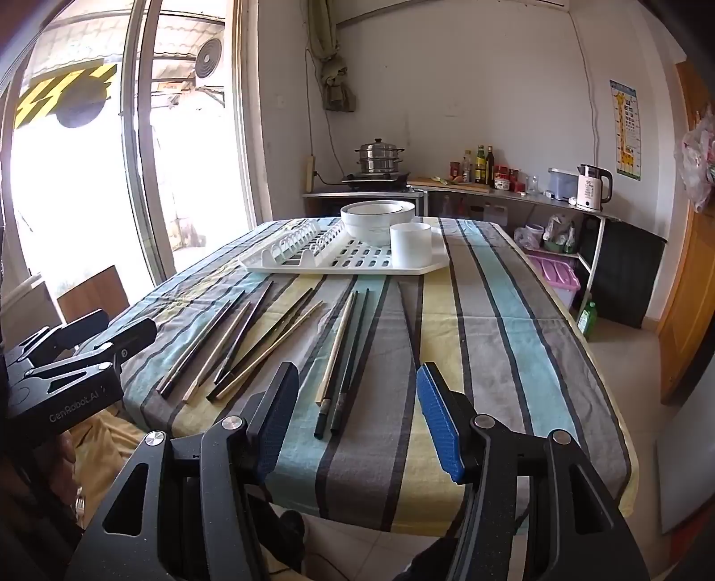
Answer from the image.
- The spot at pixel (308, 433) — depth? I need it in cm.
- roughly 19.4 centimeters
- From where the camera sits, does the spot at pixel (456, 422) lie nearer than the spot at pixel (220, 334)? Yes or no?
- yes
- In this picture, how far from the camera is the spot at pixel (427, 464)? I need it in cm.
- roughly 16.3 centimeters
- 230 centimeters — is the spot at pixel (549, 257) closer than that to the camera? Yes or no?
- yes
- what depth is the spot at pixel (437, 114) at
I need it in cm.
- roughly 143.0 centimeters
